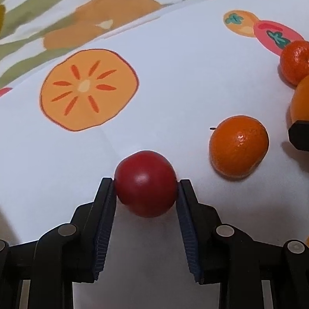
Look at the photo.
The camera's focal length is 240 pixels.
- Any idea how far the small red fruit at (146,183) is from the striped floral quilt at (12,15)? Answer in a sentence.
- A straight line from the small red fruit at (146,183) to the striped floral quilt at (12,15) would be 0.662 meters long.
- What's the small red fruit at (146,183)'s width? Answer in a sentence.
- The true width of the small red fruit at (146,183) is 0.030 meters.
- Camera distance of the striped floral quilt at (12,15)? Answer in a sentence.
- The estimated depth of the striped floral quilt at (12,15) from the camera is 0.542 meters.
